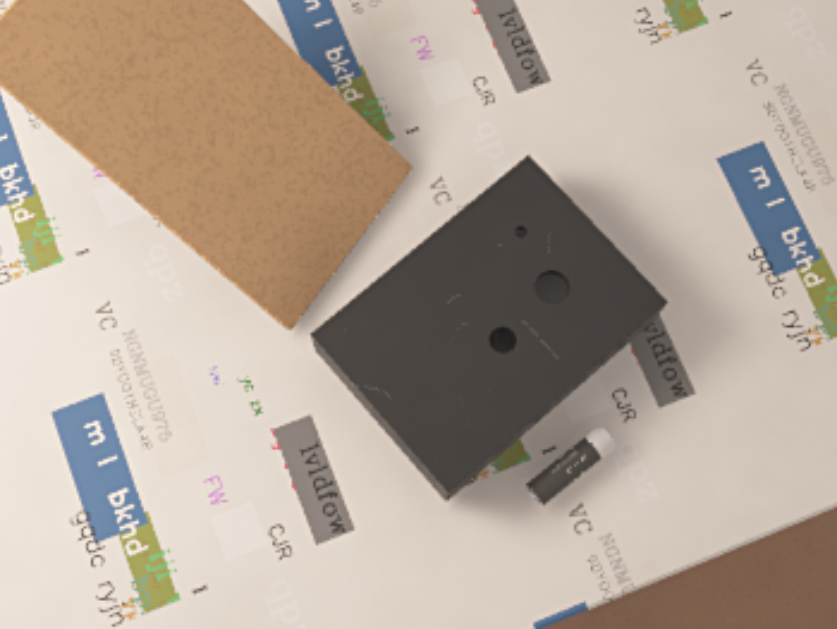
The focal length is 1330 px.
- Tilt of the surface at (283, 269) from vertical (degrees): 54
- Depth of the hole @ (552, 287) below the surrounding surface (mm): 7
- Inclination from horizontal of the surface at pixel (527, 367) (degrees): 0
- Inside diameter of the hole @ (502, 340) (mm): 14
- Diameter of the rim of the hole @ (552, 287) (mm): 18
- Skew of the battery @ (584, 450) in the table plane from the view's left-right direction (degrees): 38
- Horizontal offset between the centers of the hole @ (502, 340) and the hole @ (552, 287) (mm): 39
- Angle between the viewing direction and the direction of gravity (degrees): 15
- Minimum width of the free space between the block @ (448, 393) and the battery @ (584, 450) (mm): 21
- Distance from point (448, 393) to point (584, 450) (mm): 80
